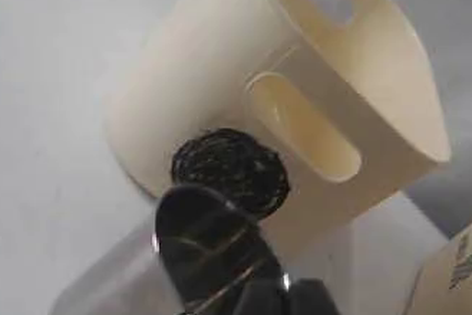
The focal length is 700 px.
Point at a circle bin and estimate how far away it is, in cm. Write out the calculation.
Location: (258, 98)
Opposite edges: (178, 1), (378, 202)
Apparent size = sqrt((378 - 178)**2 + (202 - 1)**2) = 284 px
Actual size ~ 16.6 cm
Depth = focal length * actual size / apparent size = 700 * 16.6 / 284 = 40.9 cm
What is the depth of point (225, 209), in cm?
33.3
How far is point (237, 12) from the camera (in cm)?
36.3
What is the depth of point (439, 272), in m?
0.598
